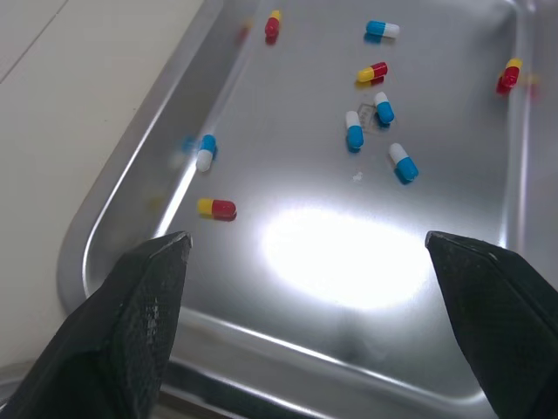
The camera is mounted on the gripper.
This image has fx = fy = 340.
[request] Compute the depth of the surface at (360, 305) in camera coordinates.
[reply] Somewhere near 15.1cm.
[request] Depth reading at the surface at (142, 80)?
[reply] I'd estimate 20.7cm.
[request] what is distance of the surface at (173, 278) to the camera
[reply] Roughly 8.6cm from the viewpoint.
[request] In terms of distance from the camera, does the surface at (520, 290) exceed the surface at (120, 226)?
[reply] No.
[request] How far is the surface at (261, 381) from where the picture was taken?
[reply] About 12.1cm from the camera.
[request] camera to the surface at (300, 313) distance pls
[reply] Roughly 15.0cm.
